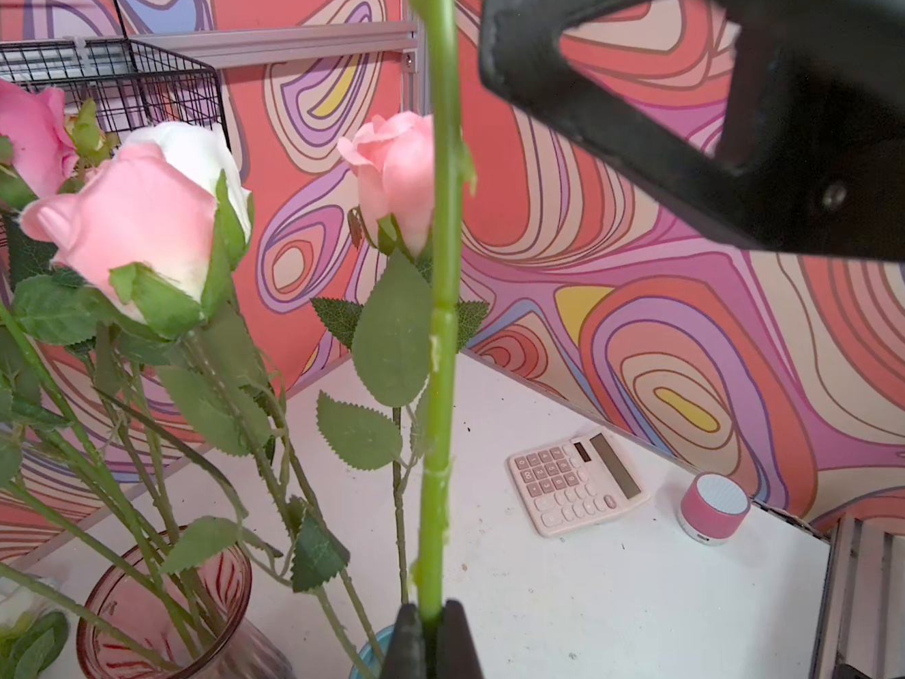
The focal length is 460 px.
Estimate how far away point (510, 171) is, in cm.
68.8
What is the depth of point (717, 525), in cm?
52.9
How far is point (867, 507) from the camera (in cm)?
56.9
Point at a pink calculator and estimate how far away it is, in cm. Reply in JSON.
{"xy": [577, 485], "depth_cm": 58.9}
